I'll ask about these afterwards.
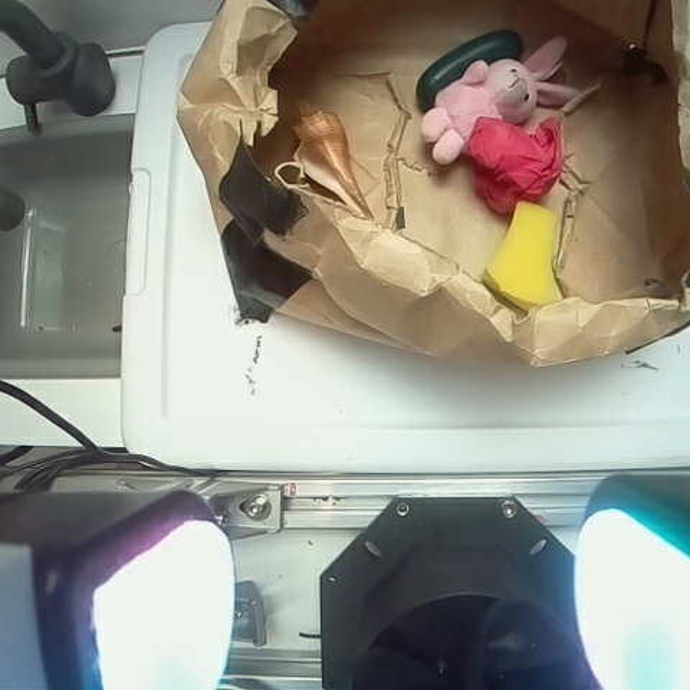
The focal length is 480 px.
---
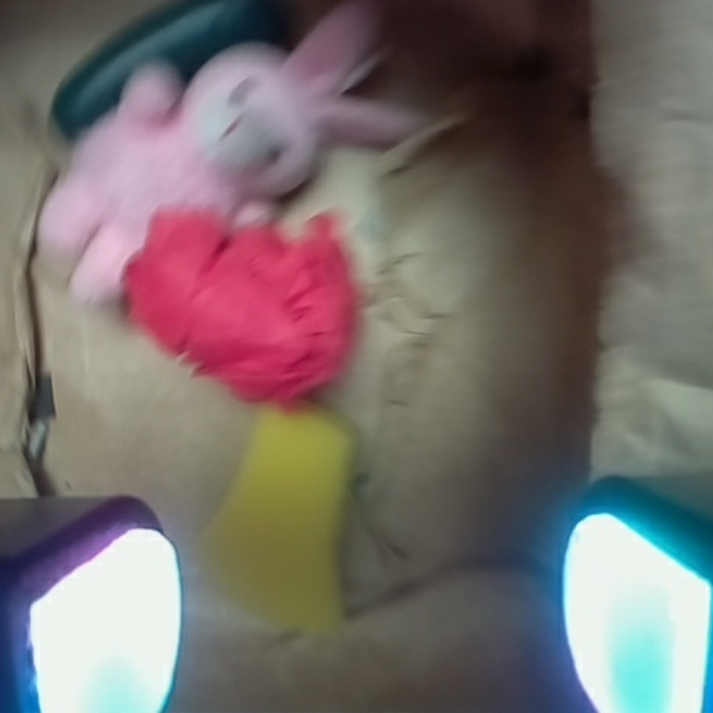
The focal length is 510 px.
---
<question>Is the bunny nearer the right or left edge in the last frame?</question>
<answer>left</answer>
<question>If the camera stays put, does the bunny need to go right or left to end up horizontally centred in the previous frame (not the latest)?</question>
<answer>left</answer>
